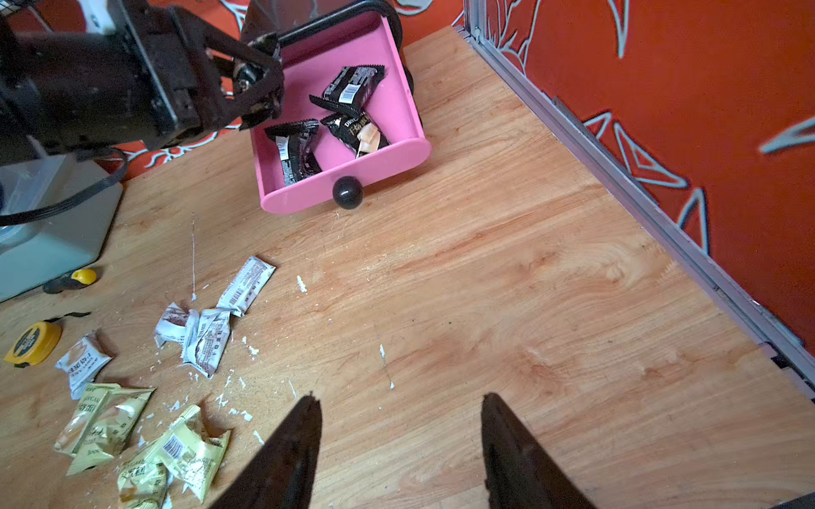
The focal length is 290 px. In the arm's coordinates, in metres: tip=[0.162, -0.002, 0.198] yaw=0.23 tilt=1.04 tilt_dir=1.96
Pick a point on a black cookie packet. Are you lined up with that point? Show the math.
Black cookie packet: pixel (355, 131)
Going straight down, the gripper lands at: (456, 428)
Gap right in the picture ≈ -0.064 m
Gap up in the picture ≈ 0.233 m
Picture right, in the arm's axes = (cos(yaw), sin(yaw)) = (cos(0.23), sin(0.23)) = (0.974, 0.228)
Picture up, in the arm's axes = (-sin(yaw), cos(yaw)) = (-0.228, 0.974)
Move = gap right × picture right + gap up × picture up = -0.064 × (0.974, 0.228) + 0.233 × (-0.228, 0.974) = (-0.115, 0.212) m
Goal = tip + move = (0.162, -0.002) + (-0.115, 0.212) = (0.047, 0.210) m
Distance to move = √((-0.115)² + 0.212²) = 0.241 m
Lined up (within 0.02 m)? 0.241 ≥ 0.02, so no
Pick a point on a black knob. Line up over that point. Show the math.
Black knob: pixel (349, 193)
Going straight down, the gripper lands at: (456, 428)
Gap right in the picture ≈ -0.072 m
Gap up in the picture ≈ 0.176 m
Picture right, in the arm's axes = (cos(yaw), sin(yaw)) = (cos(0.23), sin(0.23)) = (0.974, 0.228)
Picture up, in the arm's axes = (-sin(yaw), cos(yaw)) = (-0.228, 0.974)
Move = gap right × picture right + gap up × picture up = -0.072 × (0.974, 0.228) + 0.176 × (-0.228, 0.974) = (-0.110, 0.155) m
Goal = tip + move = (0.162, -0.002) + (-0.110, 0.155) = (0.052, 0.153) m
Distance to move = √((-0.110)² + 0.155²) = 0.190 m
Lined up already (within 0.02 m)? 0.190 ≥ 0.02, so no
